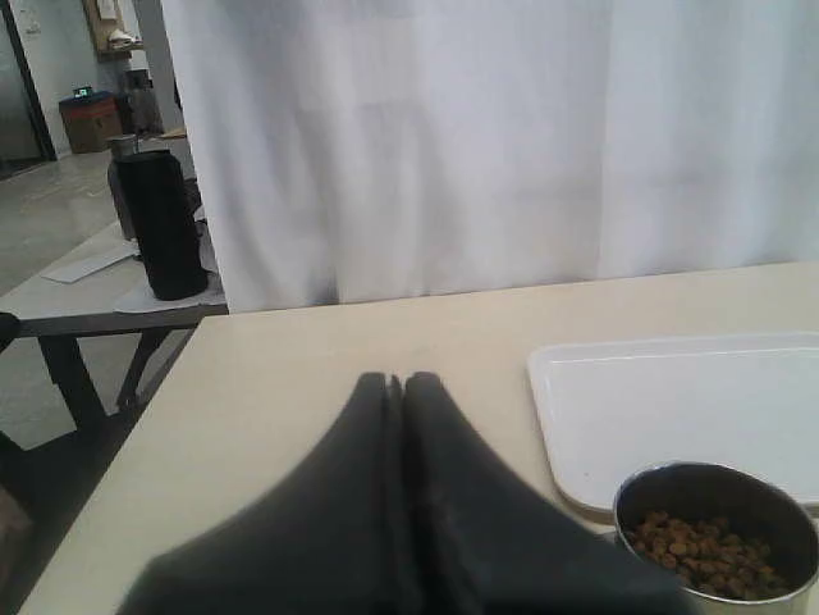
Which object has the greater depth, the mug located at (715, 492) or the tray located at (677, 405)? tray
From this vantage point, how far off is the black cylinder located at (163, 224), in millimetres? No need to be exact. 840
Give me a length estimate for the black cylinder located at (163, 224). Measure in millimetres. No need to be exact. 202
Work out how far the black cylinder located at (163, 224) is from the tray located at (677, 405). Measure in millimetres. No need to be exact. 656
